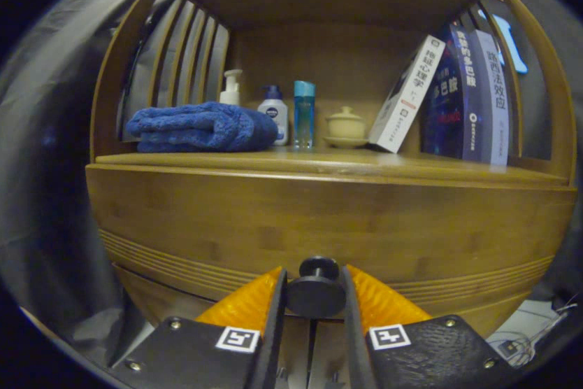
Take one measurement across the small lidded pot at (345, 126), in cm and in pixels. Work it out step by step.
Real size ~ 7.2 cm
Edge pixels: (326, 126), (367, 126)
Apparent size = 367 - 326 = 41 px
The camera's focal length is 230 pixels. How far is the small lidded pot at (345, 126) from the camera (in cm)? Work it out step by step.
Distance = focal length * real size / apparent size = 230 * 7.2 / 41 = 40.4 cm
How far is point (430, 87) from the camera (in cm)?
37.2
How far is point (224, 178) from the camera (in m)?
0.149
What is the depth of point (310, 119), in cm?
41.3
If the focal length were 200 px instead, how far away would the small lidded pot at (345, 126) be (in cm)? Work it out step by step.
Distance = focal length * real size / apparent size = 200 * 7.2 / 41 = 35.1 cm
